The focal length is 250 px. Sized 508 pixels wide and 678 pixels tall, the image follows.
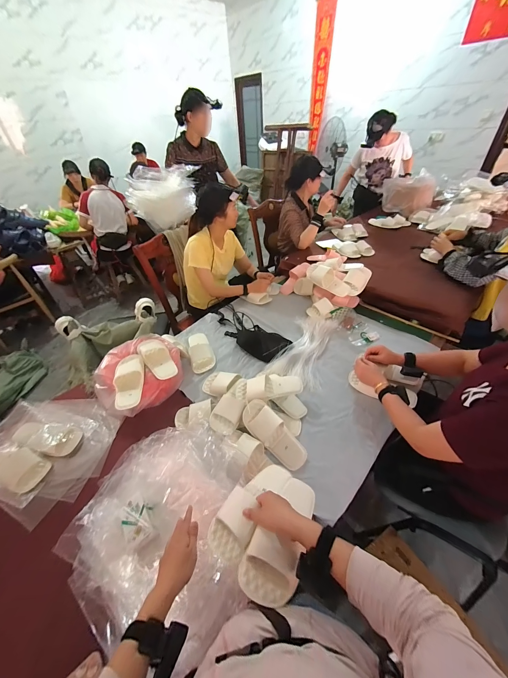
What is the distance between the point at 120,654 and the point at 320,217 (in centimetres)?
170.6

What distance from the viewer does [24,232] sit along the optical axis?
204.0cm

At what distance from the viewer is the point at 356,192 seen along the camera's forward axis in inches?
82.46

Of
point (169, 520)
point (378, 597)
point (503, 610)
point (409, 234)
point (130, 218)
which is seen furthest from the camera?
point (130, 218)

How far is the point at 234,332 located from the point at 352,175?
1.764 meters

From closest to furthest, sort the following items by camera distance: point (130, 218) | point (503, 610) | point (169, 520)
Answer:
point (169, 520), point (503, 610), point (130, 218)

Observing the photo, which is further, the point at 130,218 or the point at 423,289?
the point at 130,218

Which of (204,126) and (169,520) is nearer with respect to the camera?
(169,520)

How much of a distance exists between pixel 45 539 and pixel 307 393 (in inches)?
33.27

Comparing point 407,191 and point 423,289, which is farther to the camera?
point 407,191

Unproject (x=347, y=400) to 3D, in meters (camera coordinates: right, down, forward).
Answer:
(0.330, 0.218, 0.899)

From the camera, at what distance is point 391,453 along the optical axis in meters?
0.787

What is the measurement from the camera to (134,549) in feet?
1.942

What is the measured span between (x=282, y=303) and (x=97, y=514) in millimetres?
1079

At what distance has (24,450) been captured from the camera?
2.560 ft

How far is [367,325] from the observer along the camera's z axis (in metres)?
1.152

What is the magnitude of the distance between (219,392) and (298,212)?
1179 millimetres

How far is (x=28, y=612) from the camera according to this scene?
1.825ft

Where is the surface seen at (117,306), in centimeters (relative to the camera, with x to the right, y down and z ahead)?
(-131.6, -31.1, 244.1)

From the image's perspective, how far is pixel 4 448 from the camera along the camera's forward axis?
80.0cm

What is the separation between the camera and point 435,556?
1.018 m

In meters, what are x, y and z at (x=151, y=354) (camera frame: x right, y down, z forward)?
(-0.383, 0.059, 0.947)

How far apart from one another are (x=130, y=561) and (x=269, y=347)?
76.0 cm
